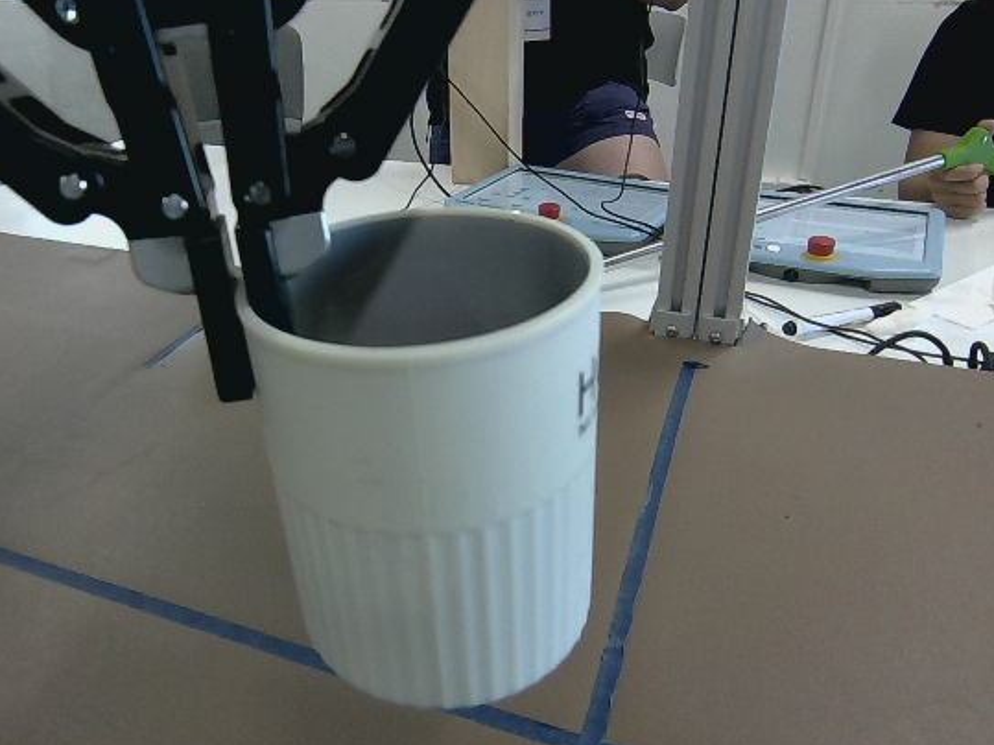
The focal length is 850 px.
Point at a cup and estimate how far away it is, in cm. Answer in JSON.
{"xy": [425, 390], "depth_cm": 18.7}
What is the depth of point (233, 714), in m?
0.386
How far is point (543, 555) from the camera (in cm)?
22.1
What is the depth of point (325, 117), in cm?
19.1
